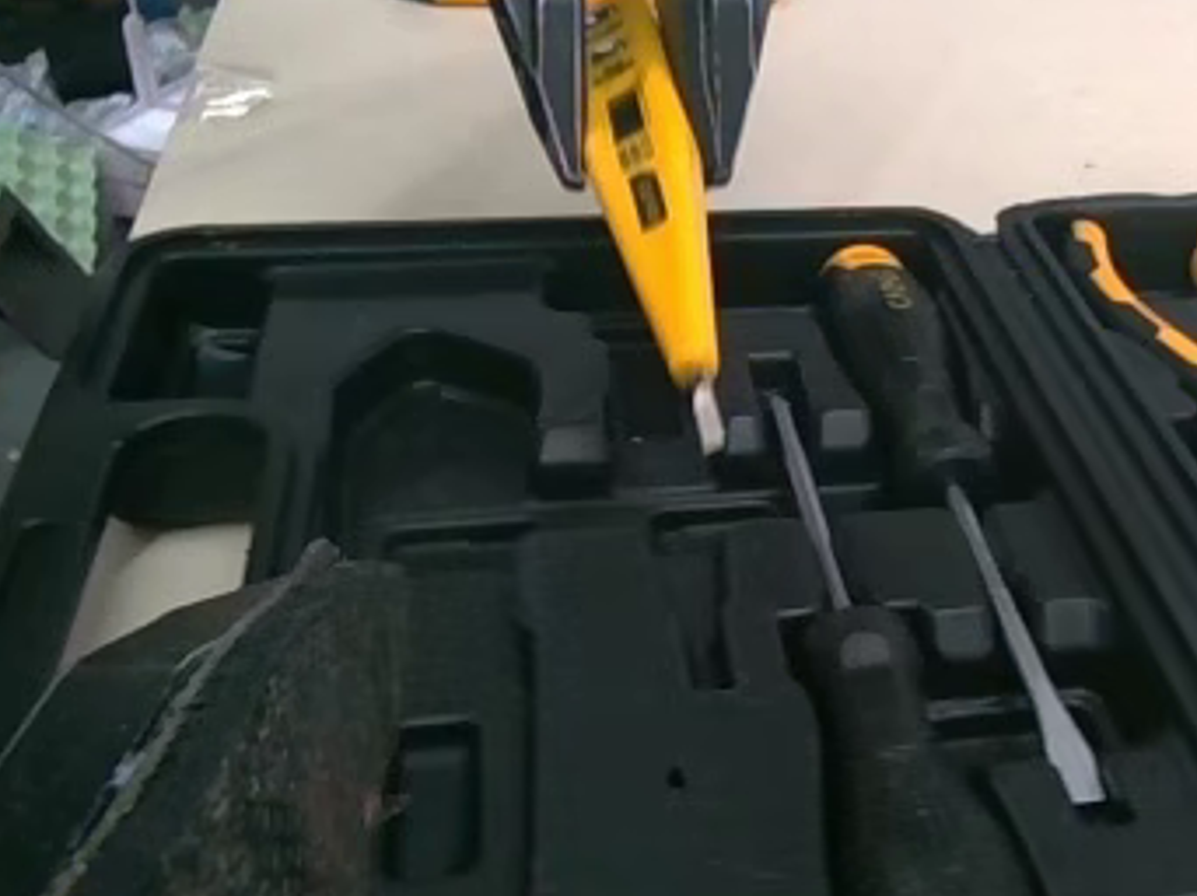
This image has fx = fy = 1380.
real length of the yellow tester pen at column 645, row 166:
0.072 m.
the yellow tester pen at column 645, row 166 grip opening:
0.017 m.
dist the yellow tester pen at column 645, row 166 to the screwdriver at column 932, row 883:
0.131 m.
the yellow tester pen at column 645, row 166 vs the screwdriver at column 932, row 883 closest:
The screwdriver.
